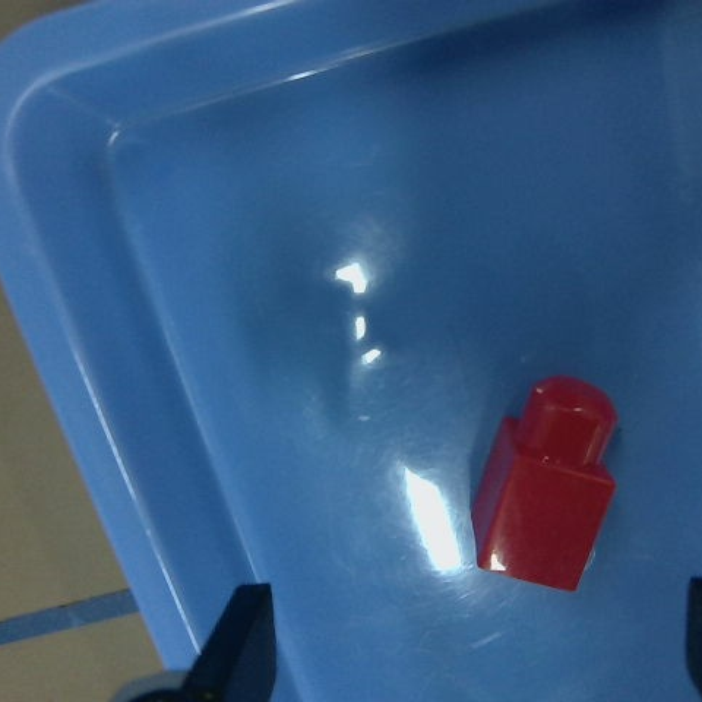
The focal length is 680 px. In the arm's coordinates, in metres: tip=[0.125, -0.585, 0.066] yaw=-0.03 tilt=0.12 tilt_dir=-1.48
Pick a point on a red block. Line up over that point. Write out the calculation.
Red block: at (547, 489)
Spot straight below the gripper: (459, 482)
Error right in the picture ≈ 0.023 m
Error up in the picture ≈ 0.011 m
Picture right, in the arm's axes = (cos(yaw), sin(yaw)) = (cos(-0.03), sin(-0.03)) = (1.000, -0.030)
Picture up, in the arm's axes = (-sin(yaw), cos(yaw)) = (0.030, 1.000)
Move = error right · picture right + error up · picture up = 0.023 · (1.000, -0.030) + 0.011 · (0.030, 1.000) = (0.023, 0.010) m
Goal = tip + move = (0.125, -0.585) + (0.023, 0.010) = (0.148, -0.575) m
Length of the move = √(0.023² + 0.010²) = 0.025 m
Lined up before the move (within 0.02 m)? 0.025 ≥ 0.02, so no
